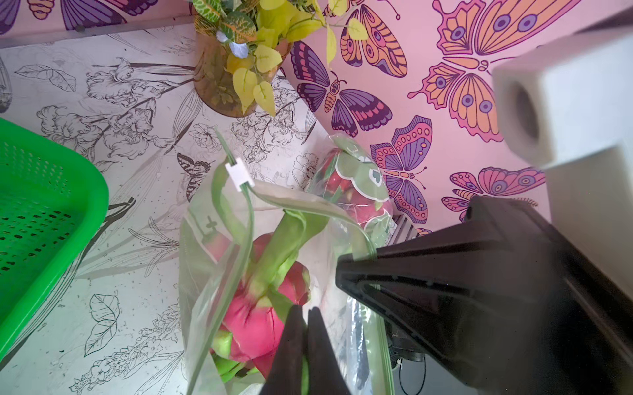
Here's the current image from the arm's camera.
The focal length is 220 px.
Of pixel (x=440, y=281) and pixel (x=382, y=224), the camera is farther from pixel (x=382, y=224).
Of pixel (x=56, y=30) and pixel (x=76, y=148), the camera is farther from pixel (x=56, y=30).
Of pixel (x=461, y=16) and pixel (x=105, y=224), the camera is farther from pixel (x=461, y=16).
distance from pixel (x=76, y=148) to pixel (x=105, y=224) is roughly five inches
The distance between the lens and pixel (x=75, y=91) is fourteen inches.
